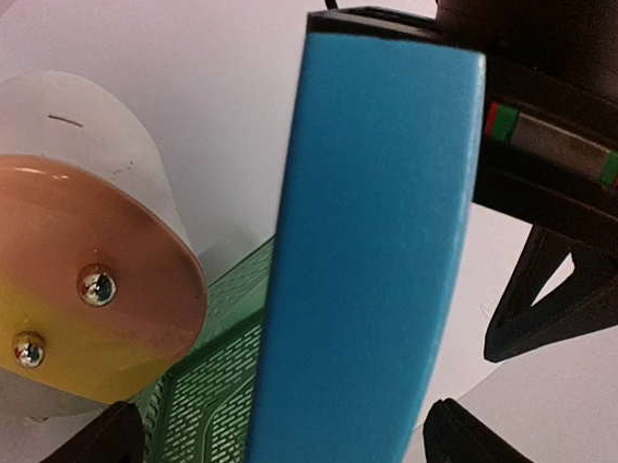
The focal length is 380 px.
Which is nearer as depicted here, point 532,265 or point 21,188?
point 532,265

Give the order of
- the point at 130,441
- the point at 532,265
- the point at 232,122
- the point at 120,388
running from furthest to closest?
the point at 232,122 > the point at 120,388 > the point at 532,265 > the point at 130,441

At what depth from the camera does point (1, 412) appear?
22.7 cm

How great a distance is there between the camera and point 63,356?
0.664 feet

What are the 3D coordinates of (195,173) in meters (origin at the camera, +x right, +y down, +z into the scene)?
(-0.166, -0.086, 0.531)

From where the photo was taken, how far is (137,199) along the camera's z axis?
185mm

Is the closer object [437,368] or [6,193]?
[6,193]

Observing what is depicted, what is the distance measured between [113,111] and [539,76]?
0.923ft

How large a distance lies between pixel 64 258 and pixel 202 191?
37.4cm

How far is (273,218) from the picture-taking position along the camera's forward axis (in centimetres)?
57.4

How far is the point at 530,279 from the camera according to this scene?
122mm

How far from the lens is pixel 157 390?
1.540 feet

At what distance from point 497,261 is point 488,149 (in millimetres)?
704

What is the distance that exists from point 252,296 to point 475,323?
48.5cm

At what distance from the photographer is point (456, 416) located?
0.250ft

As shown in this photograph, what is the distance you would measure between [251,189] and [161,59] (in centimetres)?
23.8

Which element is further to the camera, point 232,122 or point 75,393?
point 232,122

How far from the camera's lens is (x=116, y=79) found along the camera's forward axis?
18.40 inches

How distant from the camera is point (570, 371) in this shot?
637mm

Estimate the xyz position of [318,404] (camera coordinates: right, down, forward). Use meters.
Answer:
(0.002, 0.030, 0.061)

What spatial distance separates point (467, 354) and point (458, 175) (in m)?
0.80

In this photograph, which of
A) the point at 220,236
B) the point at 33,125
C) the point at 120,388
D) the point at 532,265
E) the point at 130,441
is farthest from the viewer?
the point at 220,236

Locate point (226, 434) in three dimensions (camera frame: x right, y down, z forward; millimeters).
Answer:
(-109, 276, 451)
